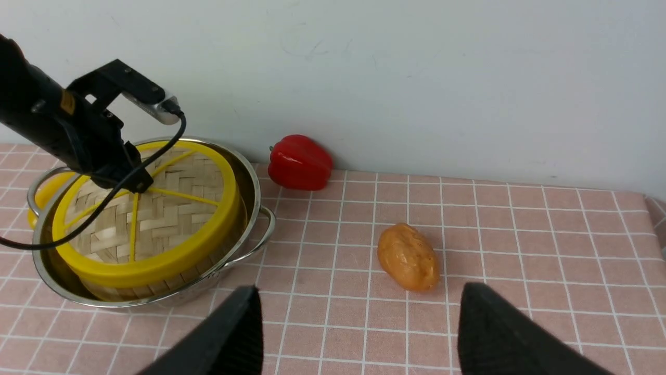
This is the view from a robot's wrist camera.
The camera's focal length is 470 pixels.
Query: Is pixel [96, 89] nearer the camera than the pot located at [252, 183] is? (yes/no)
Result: Yes
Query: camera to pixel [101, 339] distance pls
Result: 565 mm
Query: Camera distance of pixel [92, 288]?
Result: 545 mm
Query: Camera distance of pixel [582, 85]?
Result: 578 mm
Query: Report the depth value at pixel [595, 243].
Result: 621 mm
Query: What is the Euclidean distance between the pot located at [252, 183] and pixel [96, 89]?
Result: 230 mm
